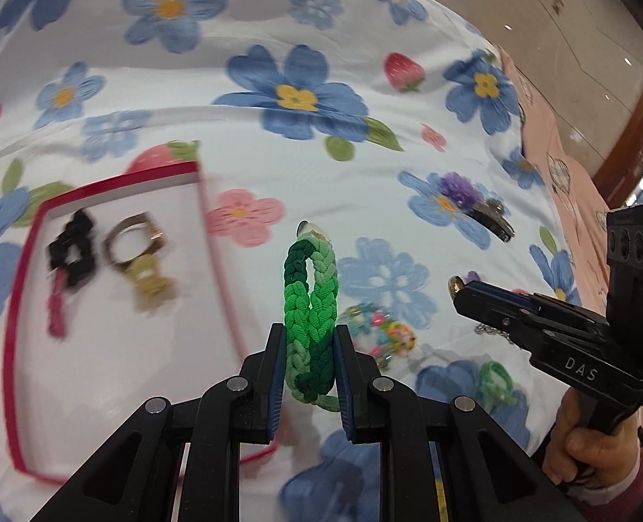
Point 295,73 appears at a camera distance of 42 centimeters.
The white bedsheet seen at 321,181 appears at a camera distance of 32 centimeters.
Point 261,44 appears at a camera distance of 36 centimeters.
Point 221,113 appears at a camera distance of 33 centimeters.
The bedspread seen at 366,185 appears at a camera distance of 34 centimeters.
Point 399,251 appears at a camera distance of 29 centimeters.
